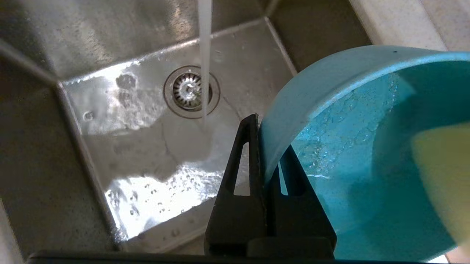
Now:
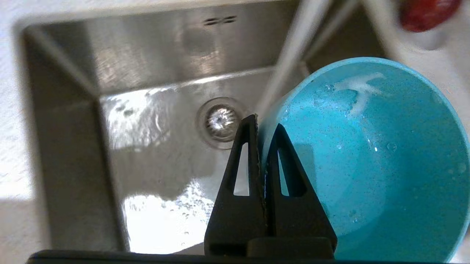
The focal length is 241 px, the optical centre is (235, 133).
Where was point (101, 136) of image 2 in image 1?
[68, 123]
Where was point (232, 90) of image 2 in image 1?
[196, 57]
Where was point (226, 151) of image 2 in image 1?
[198, 121]
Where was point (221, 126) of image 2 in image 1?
[190, 96]
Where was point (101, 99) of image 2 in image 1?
[60, 84]
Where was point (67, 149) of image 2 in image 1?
[24, 139]
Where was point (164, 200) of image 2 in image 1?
[143, 177]
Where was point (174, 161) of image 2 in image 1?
[147, 138]
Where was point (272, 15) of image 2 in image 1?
out of view
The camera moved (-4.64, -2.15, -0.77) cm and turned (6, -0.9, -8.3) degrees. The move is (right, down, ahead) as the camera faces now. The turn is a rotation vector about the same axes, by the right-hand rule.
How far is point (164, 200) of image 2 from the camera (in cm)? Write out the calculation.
In image 1: (143, 177)
Lens distortion: small
With the camera's turn undone = (143, 177) rotated by (-6, 0.9, 8.3) degrees = (138, 189)
Shift in x = 138 − 164 = -26 px
Pixels from centre = 138 − 235 = -97 px
Depth = (focal length × move right − pixels from centre × move ahead) / shift = (241 × (-4.64) − (-97) × (-0.77)) / (-26) = (-1118.24 − 74.69) / (-26) = -1192.93 / (-26) = 45.9 cm
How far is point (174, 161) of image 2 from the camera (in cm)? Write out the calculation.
In image 1: (147, 138)
Lens distortion: small
With the camera's turn undone = (147, 138) rotated by (-6, 0.9, 8.3) degrees = (149, 151)
Shift in x = 149 − 174 = -25 px
Pixels from centre = 149 − 235 = -86 px
Depth = (focal length × move right − pixels from centre × move ahead) / shift = (241 × (-4.64) − (-86) × (-0.77)) / (-25) = (-1118.24 − 66.22) / (-25) = -1184.46 / (-25) = 47.4 cm
